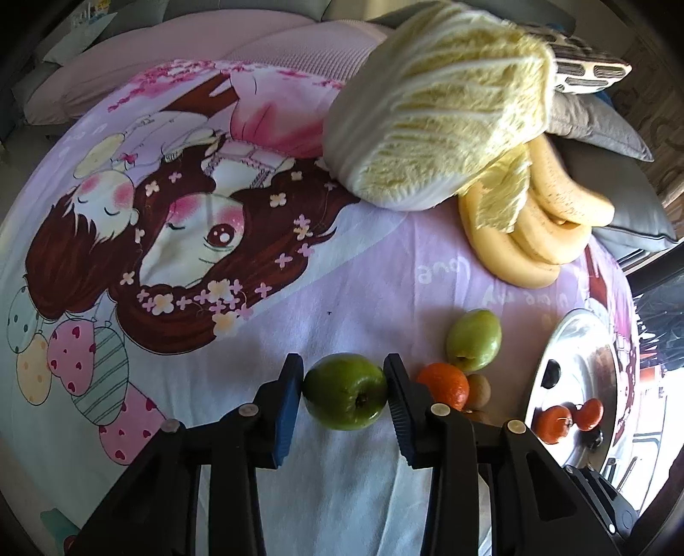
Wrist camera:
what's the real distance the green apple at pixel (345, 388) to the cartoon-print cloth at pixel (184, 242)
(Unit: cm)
That's roughly 14.7cm.

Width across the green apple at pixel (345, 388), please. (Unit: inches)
1.4in wide.

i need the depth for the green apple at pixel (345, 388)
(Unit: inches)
About 3.8in.

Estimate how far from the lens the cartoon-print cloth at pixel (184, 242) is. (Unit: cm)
15.8cm.

